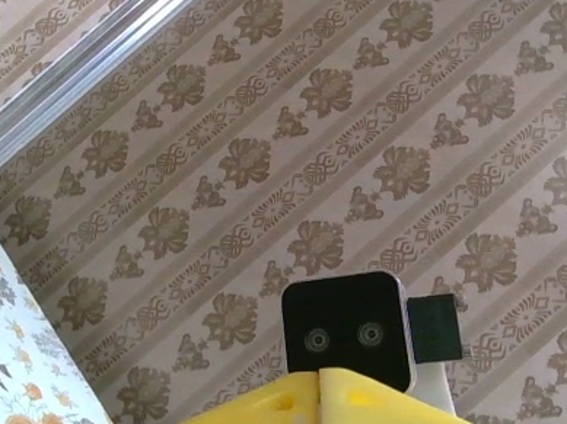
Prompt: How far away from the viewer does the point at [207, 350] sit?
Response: Depth: 67.9 centimeters.

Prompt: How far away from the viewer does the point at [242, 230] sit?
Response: Depth: 69.9 centimeters.

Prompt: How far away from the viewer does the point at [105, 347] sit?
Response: Depth: 70.7 centimeters.

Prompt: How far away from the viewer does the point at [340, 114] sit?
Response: Depth: 70.2 centimeters.

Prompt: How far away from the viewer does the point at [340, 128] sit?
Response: Depth: 69.8 centimeters.

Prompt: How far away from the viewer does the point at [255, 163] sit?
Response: Depth: 71.2 centimeters.

